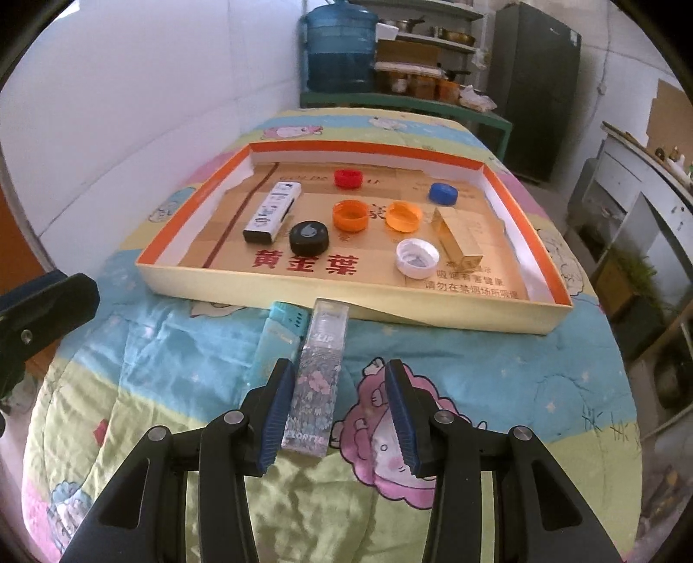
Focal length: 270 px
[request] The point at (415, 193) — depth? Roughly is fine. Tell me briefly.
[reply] 255 mm from the camera.
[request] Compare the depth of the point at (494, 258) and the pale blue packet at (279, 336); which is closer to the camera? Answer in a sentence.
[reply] It's the pale blue packet at (279, 336).
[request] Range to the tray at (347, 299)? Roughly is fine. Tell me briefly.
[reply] 143 mm or so.
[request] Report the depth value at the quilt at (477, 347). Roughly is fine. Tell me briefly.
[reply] Close to 146 mm.
